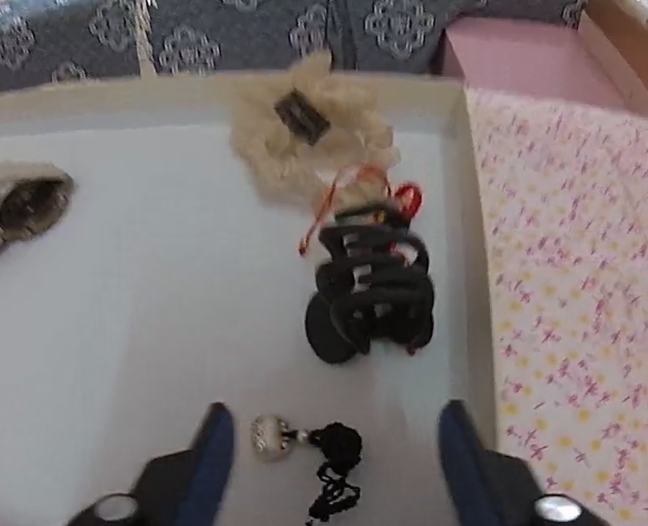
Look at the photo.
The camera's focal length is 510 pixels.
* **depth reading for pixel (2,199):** 0.23 m
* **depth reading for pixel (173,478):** 0.08 m
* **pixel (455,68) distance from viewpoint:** 0.51 m
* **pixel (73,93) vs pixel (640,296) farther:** pixel (73,93)
